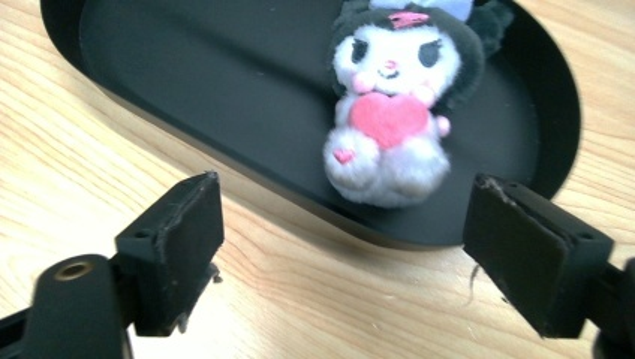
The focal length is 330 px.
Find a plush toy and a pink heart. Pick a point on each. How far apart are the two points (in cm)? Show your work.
Plush toy: at (411, 53), depth ≈ 14.2 cm
Pink heart: at (388, 117), depth ≈ 12.9 cm
Gap in the image plane ≈ 3.3 cm
Depth gap = 14.2 - 12.9 = 1.3 cm
Distance = √(gap in the image plane² + depth gap²) = √(3.3² + 1.3²) = 3.5 cm
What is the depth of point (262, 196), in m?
0.173
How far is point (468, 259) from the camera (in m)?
0.165
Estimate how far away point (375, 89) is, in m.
0.144
